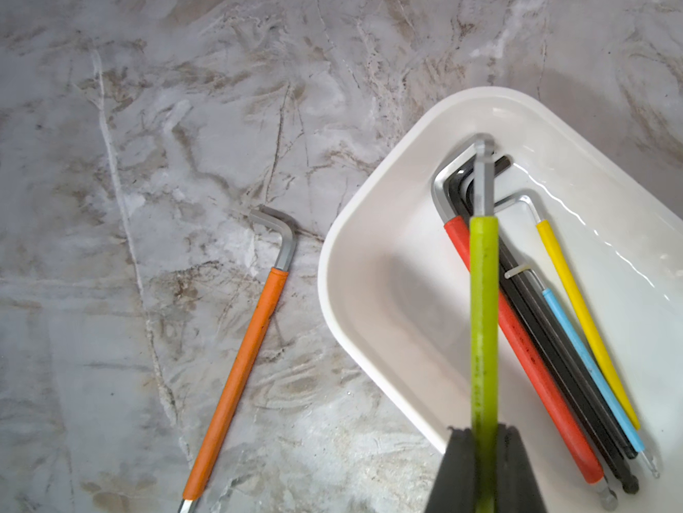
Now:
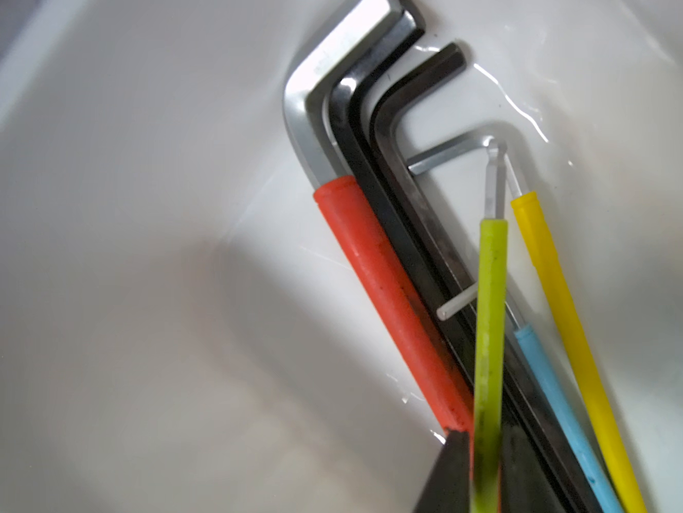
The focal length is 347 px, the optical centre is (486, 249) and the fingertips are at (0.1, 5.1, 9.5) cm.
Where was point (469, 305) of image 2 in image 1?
[517, 274]
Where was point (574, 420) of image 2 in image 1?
[577, 336]
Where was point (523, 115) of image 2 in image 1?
[539, 185]
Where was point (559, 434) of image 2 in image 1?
[569, 343]
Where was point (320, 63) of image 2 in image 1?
[451, 168]
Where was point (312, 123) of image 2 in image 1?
[445, 193]
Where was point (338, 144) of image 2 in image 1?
[454, 202]
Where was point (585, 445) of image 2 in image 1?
[583, 349]
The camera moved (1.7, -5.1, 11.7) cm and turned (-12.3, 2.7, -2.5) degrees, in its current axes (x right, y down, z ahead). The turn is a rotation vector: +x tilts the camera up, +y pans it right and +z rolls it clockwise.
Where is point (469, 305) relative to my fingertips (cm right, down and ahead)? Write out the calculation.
Same point in image 1: (517, 274)
Lens distortion: small
Corrected for the turn = (517, 274) rotated by (12.3, -2.7, 2.5) degrees = (501, 200)
Parallax in y = 200 − 305 = -105 px
Pixels from centre = 200 − 249 = -49 px
Depth = (focal length × move down − pixels from centre × move ahead) / parallax = (347 × (-5.1) − (-49) × 11.7) / (-105) = (-1769.7 − (-573.3)) / (-105) = -1196.4 / (-105) = 11.4 cm
Right of the camera = (x − centre x) × depth / focal length = (469 − 486) × 11.4 / 347 = -0.6 cm
Down from the camera = (y − centre y) × depth / focal length = (305 − 249) × 11.4 / 347 = 1.8 cm
Offset = (right, down, depth) − fingertips = (-0.6, 1.8, 11.4) − (0.1, 5.1, 9.5) = (-0.7, -3.3, 1.9) cm
Would the fingertips close on that exact spot? no
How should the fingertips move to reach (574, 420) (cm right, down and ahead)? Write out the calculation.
Same point in image 1: (577, 336)
Lens distortion: small
Corrected for the turn = (577, 336) rotated by (12.3, -2.7, 2.5) degrees = (555, 263)
Parallax in y = 263 − 420 = -157 px
Pixels from centre = 263 − 249 = 14 px
Depth = (focal length × move down − pixels from centre × move ahead) / parallax = (347 × (-5.1) − 14 × 11.7) / (-157) = (-1769.7 − 163.8) / (-157) = -1933.5 / (-157) = 12.3 cm
Right of the camera ≈ 3.1 cm
Down from the camera ≈ 5.7 cm
Offset = (right, down, depth) − fingertips = (3.1, 5.7, 12.3) − (0.1, 5.1, 9.5) = (3.0, 0.6, 2.8) cm
Would the fingertips close on that exact spot? no
